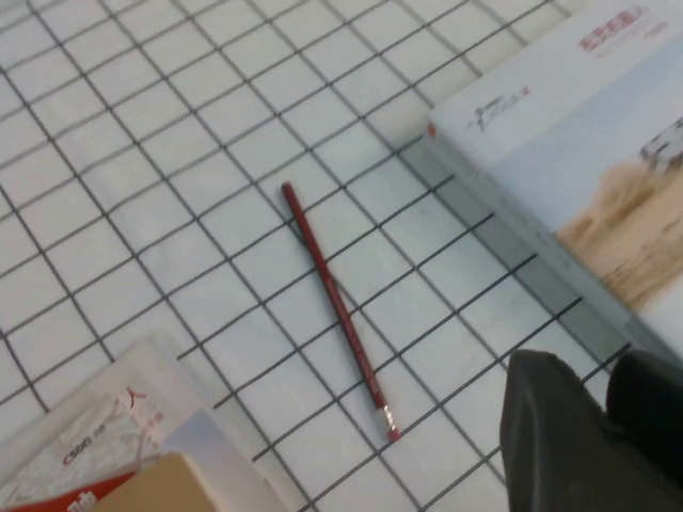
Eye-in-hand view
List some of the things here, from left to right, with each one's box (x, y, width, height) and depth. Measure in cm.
brown cardboard box: [92, 453, 129, 59], 33.6 cm
white cardboard box: [425, 0, 258, 358], 41.8 cm

